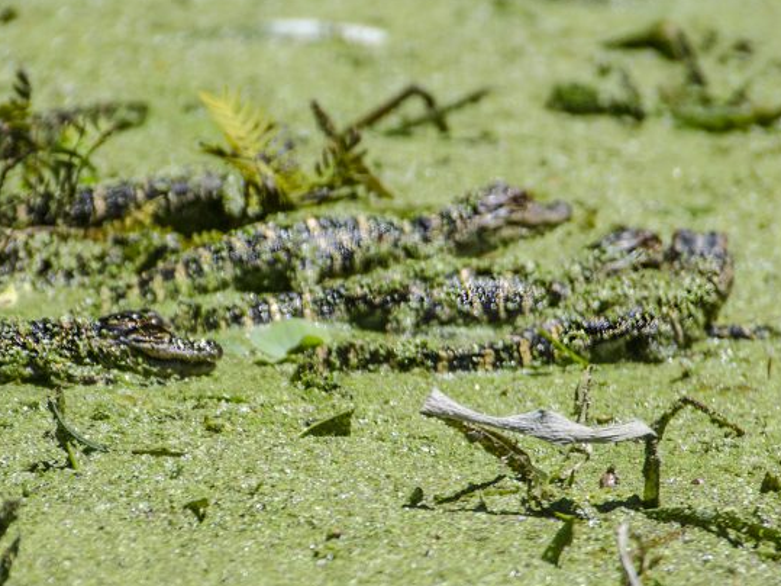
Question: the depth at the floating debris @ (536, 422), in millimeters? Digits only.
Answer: 577

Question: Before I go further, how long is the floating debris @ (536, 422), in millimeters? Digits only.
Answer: 83

